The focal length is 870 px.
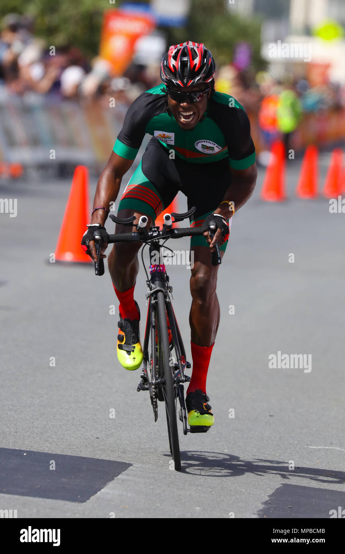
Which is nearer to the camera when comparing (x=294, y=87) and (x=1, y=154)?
(x=1, y=154)

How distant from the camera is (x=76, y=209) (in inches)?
393

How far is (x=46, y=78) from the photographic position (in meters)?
17.1

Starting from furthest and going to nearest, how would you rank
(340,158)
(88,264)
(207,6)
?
(207,6) → (340,158) → (88,264)

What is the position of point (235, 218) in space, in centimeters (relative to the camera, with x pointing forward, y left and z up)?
(1468, -106, 99)

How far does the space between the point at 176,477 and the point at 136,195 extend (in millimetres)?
1570

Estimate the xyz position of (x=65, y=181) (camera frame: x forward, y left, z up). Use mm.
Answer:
(17094, 2094, 1883)

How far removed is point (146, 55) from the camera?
108 ft

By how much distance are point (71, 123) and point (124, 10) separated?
14102 mm

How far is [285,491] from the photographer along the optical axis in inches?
174

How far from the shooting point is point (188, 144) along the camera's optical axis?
478 centimetres

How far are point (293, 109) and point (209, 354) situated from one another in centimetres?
1989

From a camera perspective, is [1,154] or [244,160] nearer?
[244,160]

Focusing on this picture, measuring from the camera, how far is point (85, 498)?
4.02 meters

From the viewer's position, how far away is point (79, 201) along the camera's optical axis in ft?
33.1

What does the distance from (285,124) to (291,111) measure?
1.26ft

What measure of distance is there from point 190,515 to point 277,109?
21.0 m

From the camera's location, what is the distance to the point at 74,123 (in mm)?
17797

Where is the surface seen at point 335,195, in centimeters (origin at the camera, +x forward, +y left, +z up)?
(1900, -356, 177)

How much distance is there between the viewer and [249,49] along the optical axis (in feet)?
124

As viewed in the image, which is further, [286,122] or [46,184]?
[286,122]

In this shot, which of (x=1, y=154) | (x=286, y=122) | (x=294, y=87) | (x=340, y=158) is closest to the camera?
(x=1, y=154)

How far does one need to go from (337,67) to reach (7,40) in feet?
204
